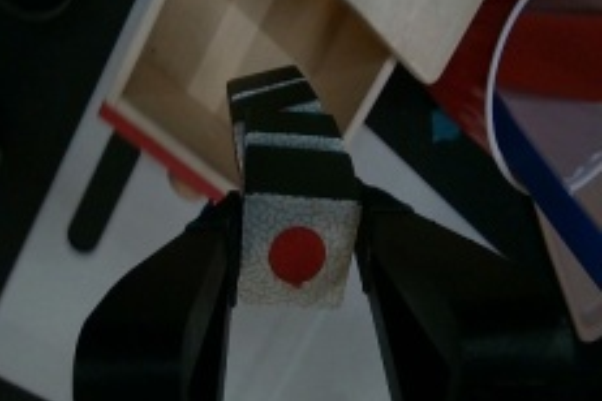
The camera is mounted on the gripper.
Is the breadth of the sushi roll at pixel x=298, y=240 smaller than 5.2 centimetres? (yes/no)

yes

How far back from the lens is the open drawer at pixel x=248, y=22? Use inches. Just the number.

11.6

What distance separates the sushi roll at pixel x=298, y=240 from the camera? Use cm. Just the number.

12.0

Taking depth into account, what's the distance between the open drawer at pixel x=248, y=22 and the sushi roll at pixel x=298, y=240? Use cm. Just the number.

19.9

